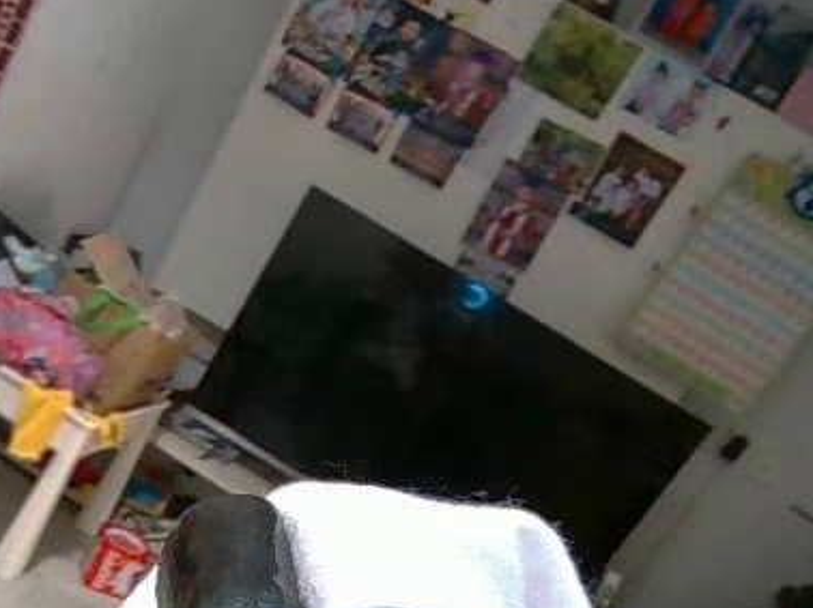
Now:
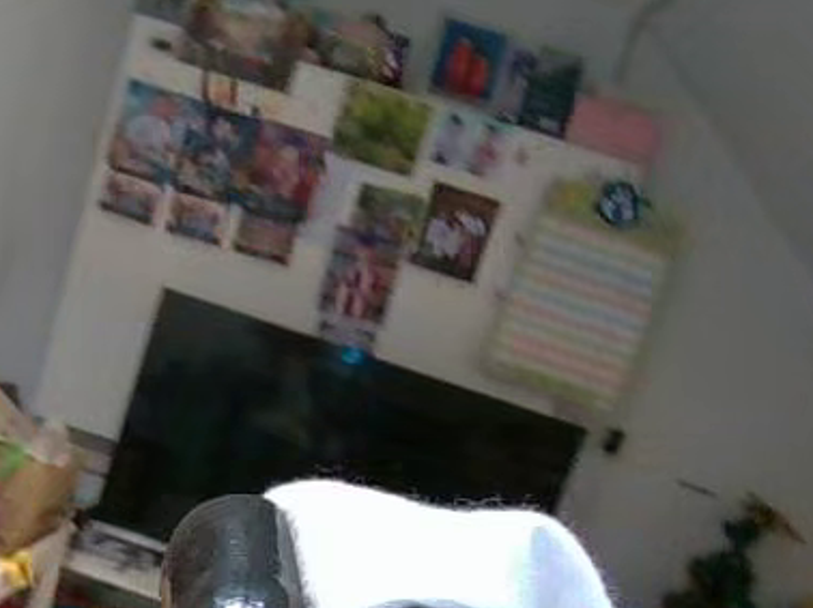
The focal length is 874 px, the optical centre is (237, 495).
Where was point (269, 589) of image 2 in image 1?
on the gripper
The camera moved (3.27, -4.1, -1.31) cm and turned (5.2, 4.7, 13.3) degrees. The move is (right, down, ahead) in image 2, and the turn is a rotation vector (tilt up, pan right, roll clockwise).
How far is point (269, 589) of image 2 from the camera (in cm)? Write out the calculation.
Same point in image 1: it moves with the camera, so can't triangulate
Estimated depth ~ 7.3 cm
